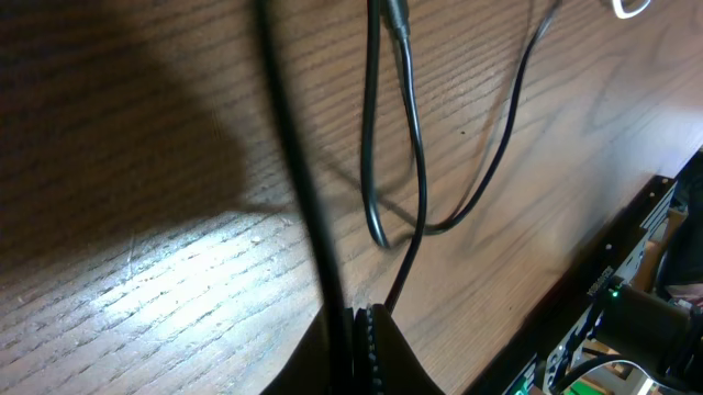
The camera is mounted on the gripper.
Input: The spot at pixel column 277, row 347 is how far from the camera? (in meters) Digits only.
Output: 0.139
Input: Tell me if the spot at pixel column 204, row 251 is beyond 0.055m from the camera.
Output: yep
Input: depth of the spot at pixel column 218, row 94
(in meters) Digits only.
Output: 0.093
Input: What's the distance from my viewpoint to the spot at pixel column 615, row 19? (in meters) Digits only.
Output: 0.218
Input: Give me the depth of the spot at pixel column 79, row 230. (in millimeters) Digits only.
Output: 85
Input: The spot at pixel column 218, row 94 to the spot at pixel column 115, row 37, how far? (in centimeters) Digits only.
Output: 2.4
